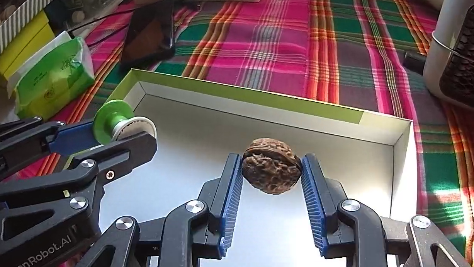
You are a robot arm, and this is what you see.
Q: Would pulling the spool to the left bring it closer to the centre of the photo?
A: No
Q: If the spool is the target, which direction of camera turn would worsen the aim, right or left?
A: Right
